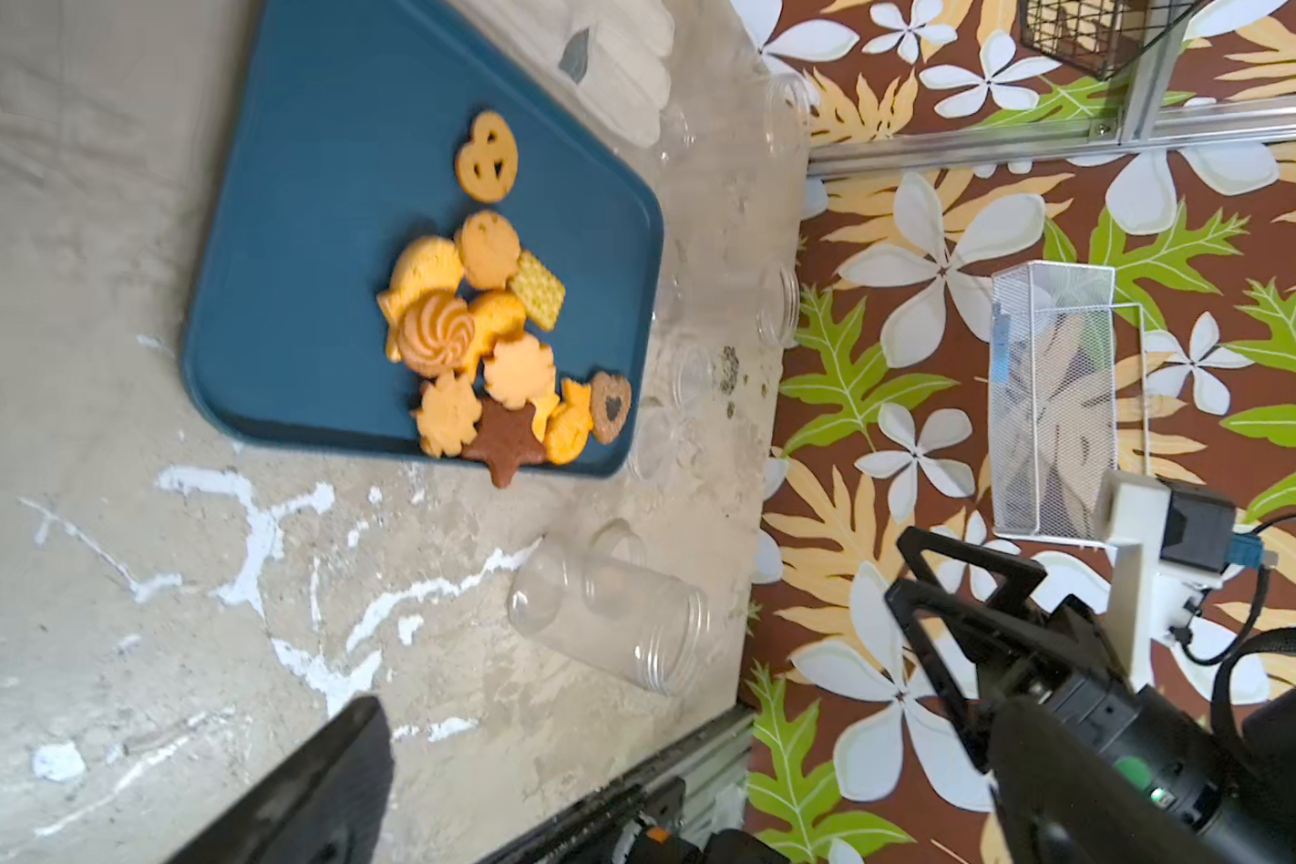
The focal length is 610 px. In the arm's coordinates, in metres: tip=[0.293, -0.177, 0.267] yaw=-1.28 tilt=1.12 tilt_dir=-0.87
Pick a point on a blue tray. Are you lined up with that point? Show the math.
Blue tray: pixel (374, 72)
Spot straight below the gripper: (52, 515)
Offset right in the picture ≈ 0.121 m
Offset up in the picture ≈ 0.176 m
Picture right, in the arm's axes = (cos(yaw), sin(yaw)) = (cos(-1.28), sin(-1.28)) = (0.287, -0.958)
Picture up, in the arm's axes = (-sin(yaw), cos(yaw)) = (0.958, 0.287)
Move = offset right × picture right + offset up × picture up = 0.121 × (0.287, -0.958) + 0.176 × (0.958, 0.287) = (0.203, -0.065) m
Target = tip + move = (0.293, -0.177) + (0.203, -0.065) = (0.496, -0.242) m
Distance to move = √(0.203² + (-0.065)²) = 0.213 m
Lined up (within 0.02 m)? 0.213 ≥ 0.02, so no
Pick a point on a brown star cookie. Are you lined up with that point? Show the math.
Brown star cookie: pixel (508, 445)
Spot straight below the gripper: (52, 515)
Offset right in the picture ≈ 0.186 m
Offset up in the picture ≈ -0.004 m
Picture right, in the arm's axes = (cos(yaw), sin(yaw)) = (cos(-1.28), sin(-1.28)) = (0.287, -0.958)
Picture up, in the arm's axes = (-sin(yaw), cos(yaw)) = (0.958, 0.287)
Move = offset right × picture right + offset up × picture up = 0.186 × (0.287, -0.958) + (-0.004) × (0.958, 0.287) = (0.050, -0.179) m
Target = tip + move = (0.293, -0.177) + (0.050, -0.179) = (0.343, -0.356) m
Distance to move = √(0.050² + (-0.179)²) = 0.186 m
Lined up (within 0.02 m)? 0.186 ≥ 0.02, so no
